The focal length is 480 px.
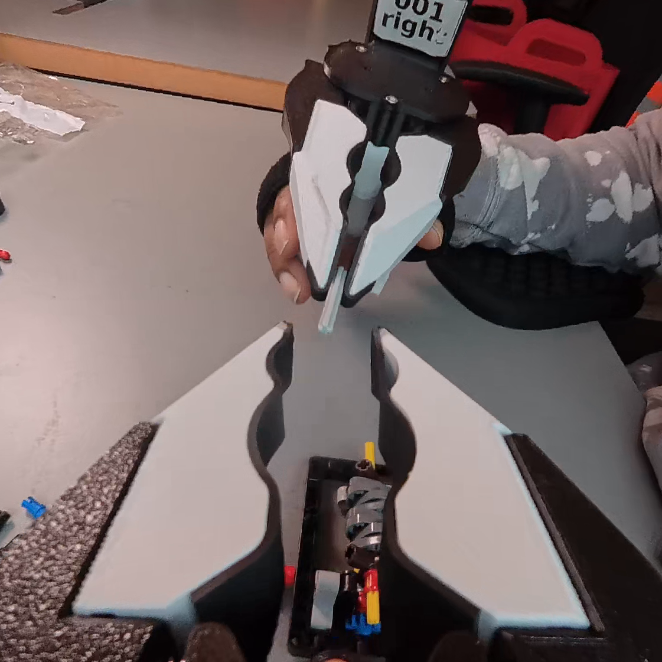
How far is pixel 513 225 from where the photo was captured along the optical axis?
0.360 metres

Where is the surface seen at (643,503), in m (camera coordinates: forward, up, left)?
(0.242, -0.093, -0.165)

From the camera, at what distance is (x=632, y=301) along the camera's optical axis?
38.5 cm

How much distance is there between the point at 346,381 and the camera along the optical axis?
0.935 ft

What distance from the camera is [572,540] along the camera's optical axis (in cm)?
7.0

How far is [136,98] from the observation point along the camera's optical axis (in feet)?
2.002

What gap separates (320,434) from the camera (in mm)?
250

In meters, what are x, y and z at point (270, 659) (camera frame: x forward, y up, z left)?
(0.164, -0.123, 0.022)

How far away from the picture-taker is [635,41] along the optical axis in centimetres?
97.9

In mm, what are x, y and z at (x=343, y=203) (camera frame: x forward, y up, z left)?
(189, 47, -5)

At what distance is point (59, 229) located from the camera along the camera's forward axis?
369mm

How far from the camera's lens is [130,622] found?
0.058 metres
